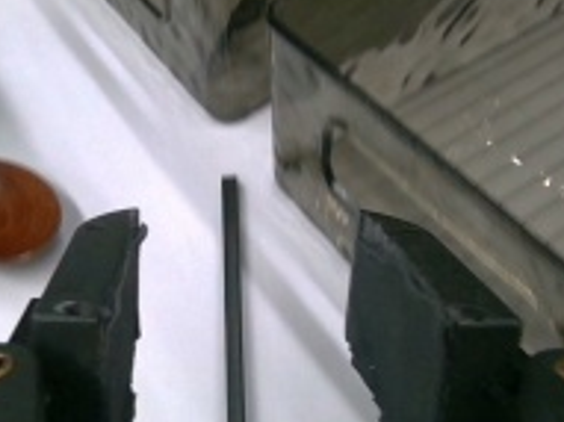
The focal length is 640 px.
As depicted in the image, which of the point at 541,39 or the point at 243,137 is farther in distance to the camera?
the point at 541,39

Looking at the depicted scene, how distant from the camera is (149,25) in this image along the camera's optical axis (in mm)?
275

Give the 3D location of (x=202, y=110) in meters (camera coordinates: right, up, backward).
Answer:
(-0.034, 0.043, -0.271)

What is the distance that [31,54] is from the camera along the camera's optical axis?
0.297 meters

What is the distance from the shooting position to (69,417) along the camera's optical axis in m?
0.069

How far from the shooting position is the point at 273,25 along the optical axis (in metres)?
0.184

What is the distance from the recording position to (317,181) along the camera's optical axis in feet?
0.696

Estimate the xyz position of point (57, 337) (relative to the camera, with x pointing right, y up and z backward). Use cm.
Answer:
(-2.5, -1.4, -6.8)

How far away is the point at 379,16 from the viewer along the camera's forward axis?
0.225 metres

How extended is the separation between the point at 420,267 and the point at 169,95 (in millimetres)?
208

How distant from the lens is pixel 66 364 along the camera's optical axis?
0.068m

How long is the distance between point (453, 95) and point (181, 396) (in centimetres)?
16.2

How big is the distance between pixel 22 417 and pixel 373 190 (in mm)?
137

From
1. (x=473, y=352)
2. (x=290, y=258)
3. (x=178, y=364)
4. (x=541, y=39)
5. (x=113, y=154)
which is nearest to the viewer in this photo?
(x=473, y=352)

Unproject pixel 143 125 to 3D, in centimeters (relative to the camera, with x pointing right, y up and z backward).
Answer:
(-5.9, 3.6, -26.7)

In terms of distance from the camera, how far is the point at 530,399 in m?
0.071

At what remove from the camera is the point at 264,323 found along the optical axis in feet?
0.695

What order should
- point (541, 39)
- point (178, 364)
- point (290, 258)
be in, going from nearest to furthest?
point (178, 364) < point (290, 258) < point (541, 39)

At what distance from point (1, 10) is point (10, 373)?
30.6 cm

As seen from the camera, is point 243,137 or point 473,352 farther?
point 243,137

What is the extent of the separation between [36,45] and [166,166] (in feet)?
0.355

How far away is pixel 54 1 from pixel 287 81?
0.619ft

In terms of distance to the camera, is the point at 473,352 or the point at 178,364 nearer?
the point at 473,352
